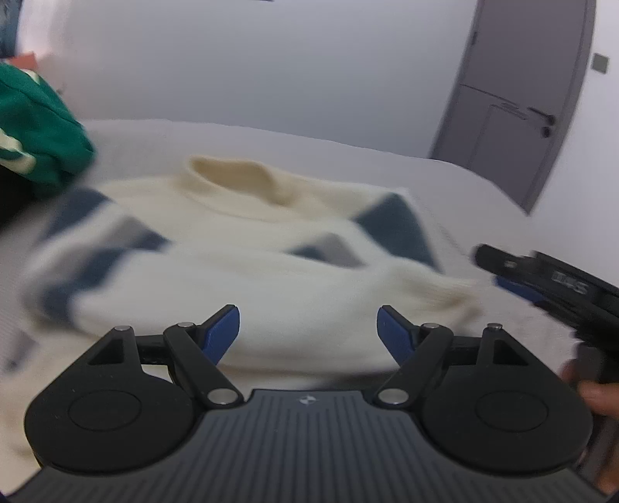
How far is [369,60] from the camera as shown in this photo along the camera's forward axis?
133.9 cm

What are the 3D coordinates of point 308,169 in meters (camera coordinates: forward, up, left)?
(0.513, 0.138, 0.001)

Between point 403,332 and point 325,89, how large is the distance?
1586mm

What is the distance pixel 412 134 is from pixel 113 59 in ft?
6.058

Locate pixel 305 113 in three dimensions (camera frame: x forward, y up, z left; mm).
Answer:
(1485, 733, 20)

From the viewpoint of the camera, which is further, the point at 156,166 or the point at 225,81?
the point at 225,81

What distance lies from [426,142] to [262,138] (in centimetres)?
148.6

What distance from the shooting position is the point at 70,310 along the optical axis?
0.514 feet

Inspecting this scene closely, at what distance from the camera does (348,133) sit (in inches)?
63.35

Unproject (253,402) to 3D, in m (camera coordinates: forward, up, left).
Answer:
(0.057, -0.035, 0.012)

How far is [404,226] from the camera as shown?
339 millimetres

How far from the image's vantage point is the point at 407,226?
0.339m

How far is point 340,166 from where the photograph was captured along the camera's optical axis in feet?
1.842

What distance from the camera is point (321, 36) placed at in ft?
3.990

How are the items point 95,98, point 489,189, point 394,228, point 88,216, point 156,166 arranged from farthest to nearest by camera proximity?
1. point 95,98
2. point 489,189
3. point 156,166
4. point 394,228
5. point 88,216

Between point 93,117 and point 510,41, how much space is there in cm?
235.3

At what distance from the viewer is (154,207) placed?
1.080 ft

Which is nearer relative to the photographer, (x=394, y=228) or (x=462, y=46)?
(x=394, y=228)

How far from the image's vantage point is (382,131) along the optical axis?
1.633m

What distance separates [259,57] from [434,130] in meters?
1.187

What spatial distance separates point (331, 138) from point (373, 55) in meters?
0.570

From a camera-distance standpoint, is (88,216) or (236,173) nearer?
(88,216)

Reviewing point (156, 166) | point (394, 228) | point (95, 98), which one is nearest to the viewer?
point (394, 228)
